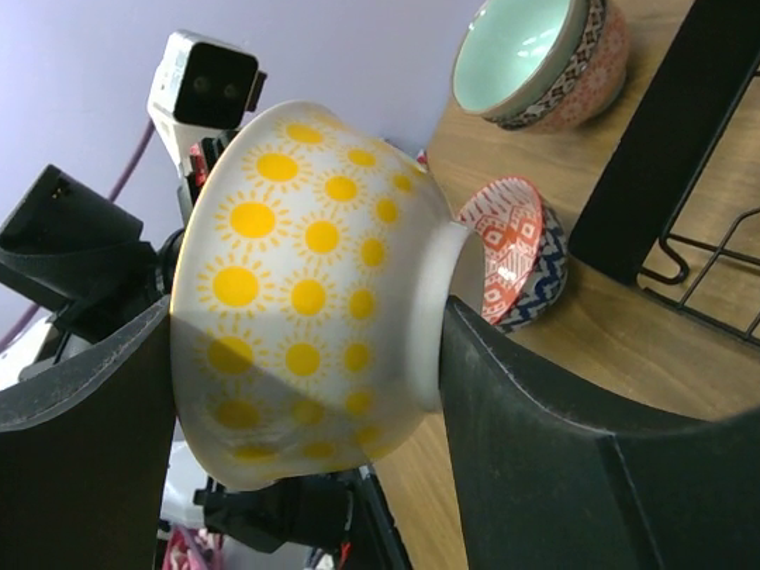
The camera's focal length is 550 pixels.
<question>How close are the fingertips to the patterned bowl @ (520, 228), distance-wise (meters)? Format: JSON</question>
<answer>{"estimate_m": 0.30}</answer>
